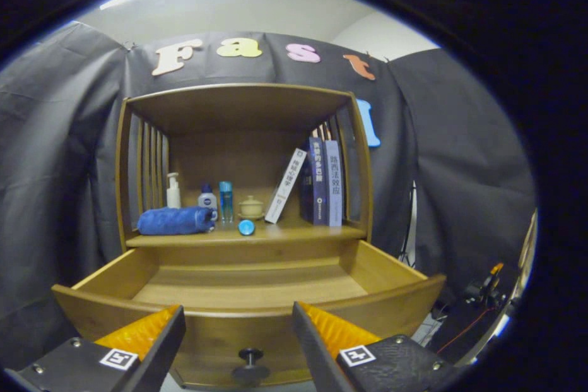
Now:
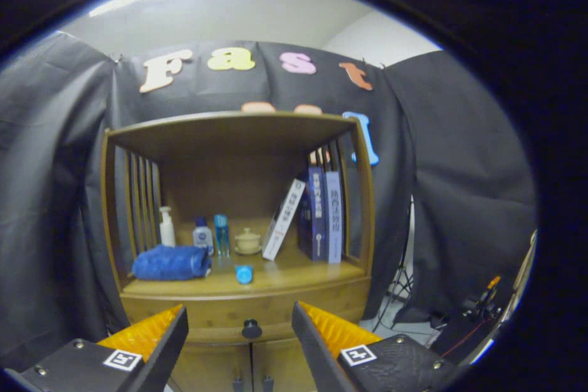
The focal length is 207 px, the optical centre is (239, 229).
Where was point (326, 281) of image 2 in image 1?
[328, 237]
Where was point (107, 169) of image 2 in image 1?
[123, 129]
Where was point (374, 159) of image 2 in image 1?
[375, 141]
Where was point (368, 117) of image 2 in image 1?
[370, 103]
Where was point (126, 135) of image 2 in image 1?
[142, 102]
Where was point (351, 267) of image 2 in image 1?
[352, 229]
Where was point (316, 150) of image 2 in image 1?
[318, 127]
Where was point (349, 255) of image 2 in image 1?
[349, 219]
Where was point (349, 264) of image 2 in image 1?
[350, 227]
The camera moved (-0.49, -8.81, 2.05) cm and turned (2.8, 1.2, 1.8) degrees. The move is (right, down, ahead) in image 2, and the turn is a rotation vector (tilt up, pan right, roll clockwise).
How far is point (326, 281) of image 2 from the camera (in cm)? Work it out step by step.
Same point in image 1: (328, 237)
Lens distortion: too large to triangulate
Depth by eye ≈ 37.4 cm
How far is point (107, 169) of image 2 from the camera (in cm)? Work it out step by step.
Same point in image 1: (123, 129)
Lens distortion: too large to triangulate
Depth by eye ≈ 34.5 cm
